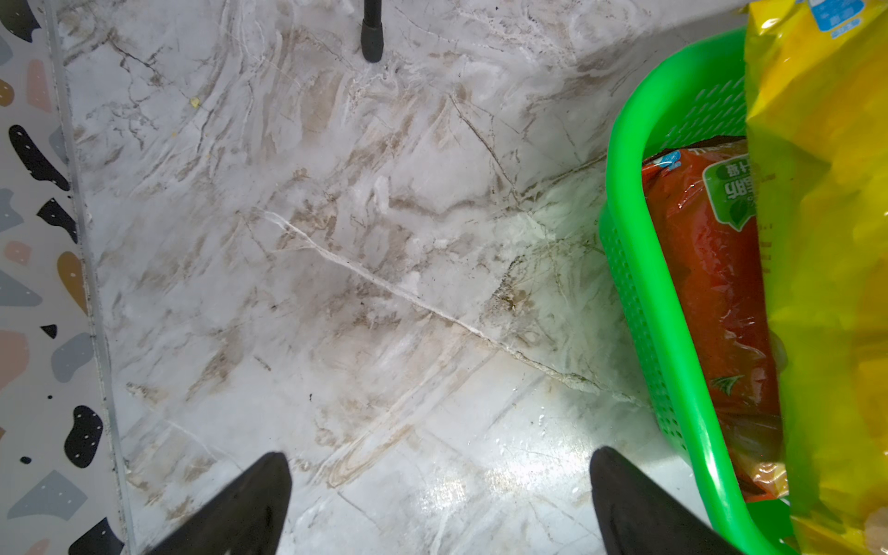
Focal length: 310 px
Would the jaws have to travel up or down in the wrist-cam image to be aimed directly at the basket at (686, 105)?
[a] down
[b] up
[b] up
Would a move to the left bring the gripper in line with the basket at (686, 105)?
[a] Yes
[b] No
[b] No
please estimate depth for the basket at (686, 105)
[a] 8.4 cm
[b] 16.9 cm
[b] 16.9 cm
